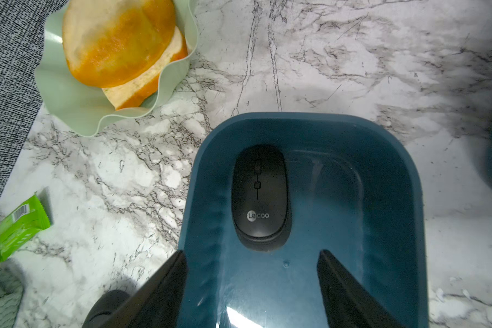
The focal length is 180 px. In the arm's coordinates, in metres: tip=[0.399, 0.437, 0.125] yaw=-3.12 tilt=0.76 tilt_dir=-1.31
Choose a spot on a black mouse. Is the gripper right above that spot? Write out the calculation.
Black mouse: at (261, 210)
Spot straight below the gripper: (273, 244)
Gap right in the image ≈ -0.010 m
Gap up in the image ≈ 0.027 m
Image right, in the arm's axes = (cos(yaw), sin(yaw)) = (cos(-3.12), sin(-3.12)) = (-1.000, -0.022)
Image up, in the arm's axes = (-sin(yaw), cos(yaw)) = (0.022, -1.000)
Move = gap right × image right + gap up × image up = -0.010 × (-1.000, -0.022) + 0.027 × (0.022, -1.000) = (0.011, -0.027) m
Target = tip + move = (0.399, 0.437) + (0.011, -0.027) = (0.410, 0.410) m
Distance to move = √(0.011² + (-0.027)²) = 0.029 m
Lined up (within 0.02 m)? 0.029 ≥ 0.02, so no
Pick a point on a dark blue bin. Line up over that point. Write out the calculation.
Dark blue bin: at (356, 197)
Spot straight below the gripper: (273, 244)
Gap right in the image ≈ 0.080 m
Gap up in the image ≈ 0.040 m
Image right, in the arm's axes = (cos(yaw), sin(yaw)) = (cos(-3.12), sin(-3.12)) = (-1.000, -0.022)
Image up, in the arm's axes = (-sin(yaw), cos(yaw)) = (0.022, -1.000)
Move = gap right × image right + gap up × image up = 0.080 × (-1.000, -0.022) + 0.040 × (0.022, -1.000) = (-0.079, -0.042) m
Target = tip + move = (0.399, 0.437) + (-0.079, -0.042) = (0.320, 0.395) m
Distance to move = √((-0.079)² + (-0.042)²) = 0.089 m
Lined up to begin with (within 0.02 m)? 0.089 ≥ 0.02, so no
